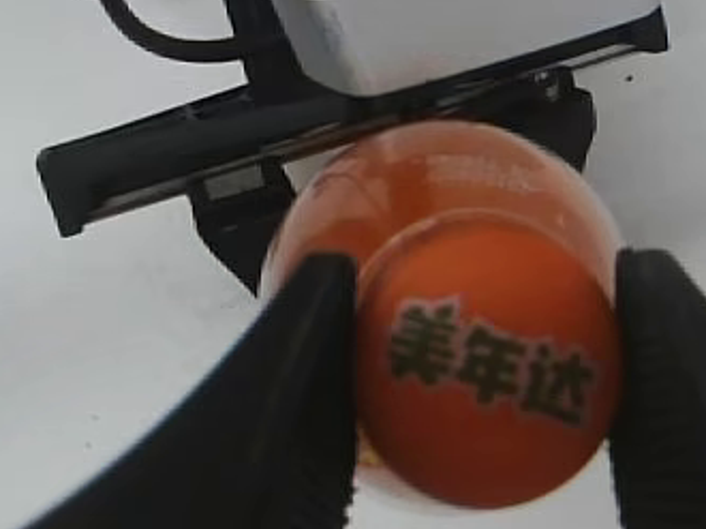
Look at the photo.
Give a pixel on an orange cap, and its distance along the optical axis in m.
(484, 371), 0.11m
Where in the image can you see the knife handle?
not found
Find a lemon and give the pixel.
lemon not visible
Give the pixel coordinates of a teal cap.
not in view
